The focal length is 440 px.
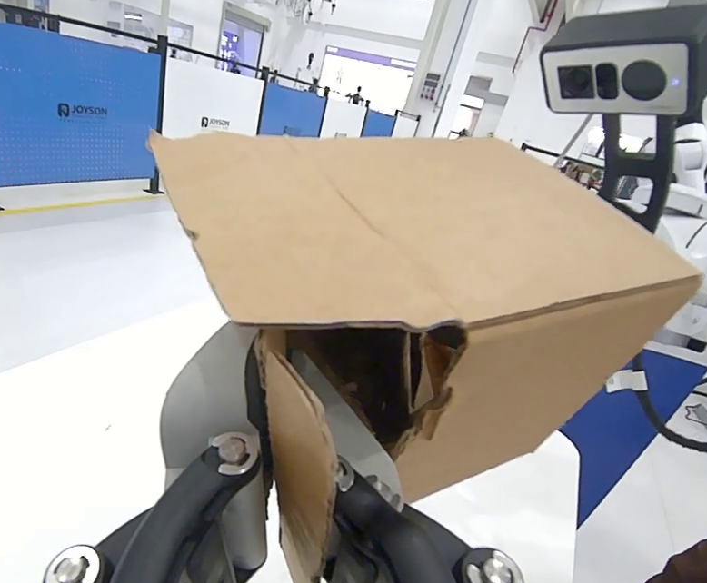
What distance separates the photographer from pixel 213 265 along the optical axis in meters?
0.085

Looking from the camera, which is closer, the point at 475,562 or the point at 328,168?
the point at 475,562

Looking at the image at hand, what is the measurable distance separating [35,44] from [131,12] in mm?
3858

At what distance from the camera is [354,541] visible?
7.9cm

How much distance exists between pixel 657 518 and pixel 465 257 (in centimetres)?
202.2

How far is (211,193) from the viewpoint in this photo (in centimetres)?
10.4

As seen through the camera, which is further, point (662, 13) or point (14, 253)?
point (14, 253)

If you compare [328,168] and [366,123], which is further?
[366,123]

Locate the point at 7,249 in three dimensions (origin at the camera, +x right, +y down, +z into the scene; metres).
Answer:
(-1.771, -0.245, 2.013)

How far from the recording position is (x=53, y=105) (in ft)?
8.317

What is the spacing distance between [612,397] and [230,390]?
121.9 centimetres

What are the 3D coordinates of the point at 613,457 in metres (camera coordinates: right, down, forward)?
(0.659, 0.418, 1.142)

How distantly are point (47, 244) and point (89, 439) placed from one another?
232.7 centimetres

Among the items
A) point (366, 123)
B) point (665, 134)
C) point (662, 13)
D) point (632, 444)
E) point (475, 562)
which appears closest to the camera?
point (475, 562)

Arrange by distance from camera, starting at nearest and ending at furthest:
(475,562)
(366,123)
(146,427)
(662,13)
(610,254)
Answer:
(475,562) → (610,254) → (662,13) → (146,427) → (366,123)

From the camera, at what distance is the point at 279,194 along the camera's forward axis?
10.8 cm

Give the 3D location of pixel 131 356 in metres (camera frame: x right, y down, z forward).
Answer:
(-0.278, 0.079, 0.508)

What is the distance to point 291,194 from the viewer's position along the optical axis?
109mm

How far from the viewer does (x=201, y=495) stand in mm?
76

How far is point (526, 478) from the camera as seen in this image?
523mm

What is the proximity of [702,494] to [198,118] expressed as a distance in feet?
13.011

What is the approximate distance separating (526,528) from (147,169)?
361.3 cm

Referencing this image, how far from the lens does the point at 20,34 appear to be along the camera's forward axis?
225.9 centimetres
